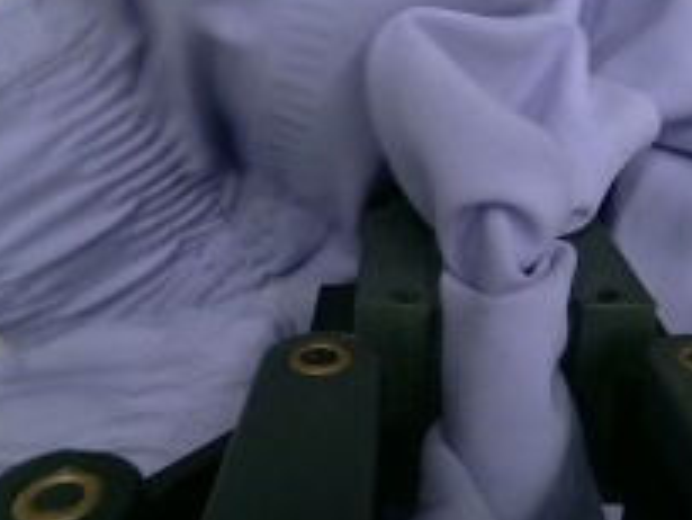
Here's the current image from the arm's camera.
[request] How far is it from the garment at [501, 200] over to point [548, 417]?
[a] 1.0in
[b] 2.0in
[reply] a
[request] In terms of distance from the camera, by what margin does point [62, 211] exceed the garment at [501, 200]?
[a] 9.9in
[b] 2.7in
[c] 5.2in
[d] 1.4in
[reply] d
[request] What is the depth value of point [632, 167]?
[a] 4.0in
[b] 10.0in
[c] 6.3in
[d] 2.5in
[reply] a
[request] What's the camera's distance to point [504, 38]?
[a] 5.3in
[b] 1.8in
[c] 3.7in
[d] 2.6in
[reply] c
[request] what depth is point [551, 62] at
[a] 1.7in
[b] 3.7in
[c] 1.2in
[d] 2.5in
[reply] b
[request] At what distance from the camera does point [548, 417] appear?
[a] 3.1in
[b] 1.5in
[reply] a
